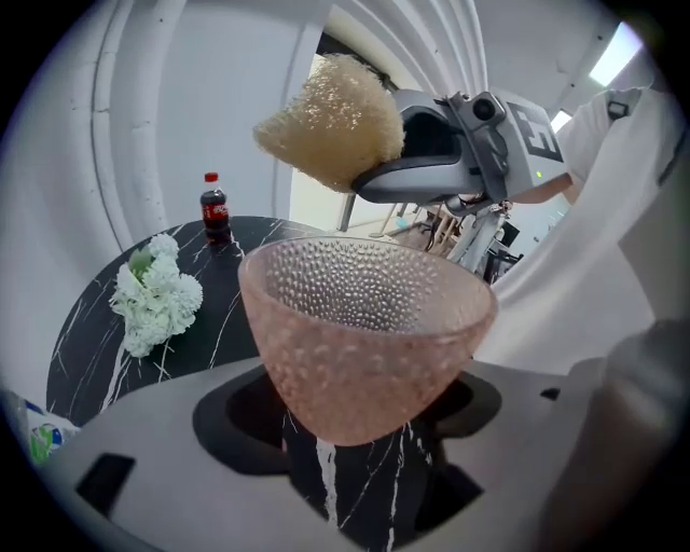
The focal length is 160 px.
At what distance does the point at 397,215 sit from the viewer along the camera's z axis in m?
3.010

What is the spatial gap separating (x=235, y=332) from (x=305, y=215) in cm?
141.6

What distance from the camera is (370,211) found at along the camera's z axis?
224.1cm

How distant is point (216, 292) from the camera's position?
0.784ft

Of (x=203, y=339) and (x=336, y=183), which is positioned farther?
(x=203, y=339)

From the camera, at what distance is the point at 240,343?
19.5 centimetres

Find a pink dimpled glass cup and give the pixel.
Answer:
(361, 334)

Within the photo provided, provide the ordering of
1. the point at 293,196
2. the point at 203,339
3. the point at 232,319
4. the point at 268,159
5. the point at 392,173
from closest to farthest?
1. the point at 392,173
2. the point at 203,339
3. the point at 232,319
4. the point at 268,159
5. the point at 293,196

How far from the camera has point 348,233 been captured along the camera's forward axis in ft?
6.421

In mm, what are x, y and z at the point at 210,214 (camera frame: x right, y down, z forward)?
(-291, -130, 277)

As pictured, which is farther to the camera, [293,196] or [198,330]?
[293,196]

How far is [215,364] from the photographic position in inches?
6.35

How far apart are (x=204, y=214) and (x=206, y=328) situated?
248 millimetres

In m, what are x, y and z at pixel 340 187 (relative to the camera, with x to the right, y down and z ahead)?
(-0.004, -0.050, 0.086)

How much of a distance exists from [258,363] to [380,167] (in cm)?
13.0

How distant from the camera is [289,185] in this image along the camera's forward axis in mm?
823

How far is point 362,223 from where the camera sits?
2.282 meters

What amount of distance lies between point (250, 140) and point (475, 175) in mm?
852
